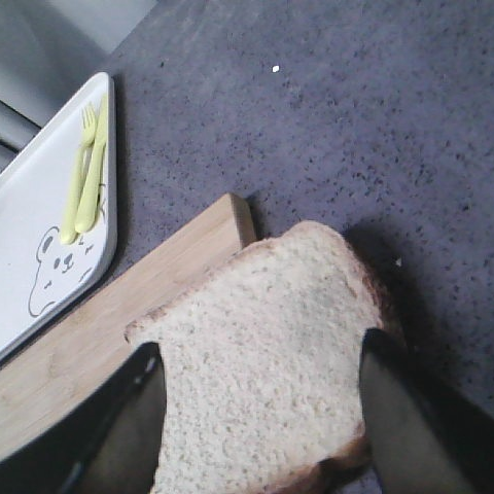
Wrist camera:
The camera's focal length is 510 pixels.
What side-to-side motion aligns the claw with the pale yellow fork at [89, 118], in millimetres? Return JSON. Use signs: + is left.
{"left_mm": 170}
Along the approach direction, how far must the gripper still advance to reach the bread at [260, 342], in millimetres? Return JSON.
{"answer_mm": 81}
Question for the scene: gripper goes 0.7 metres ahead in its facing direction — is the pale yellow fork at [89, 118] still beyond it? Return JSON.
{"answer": false}
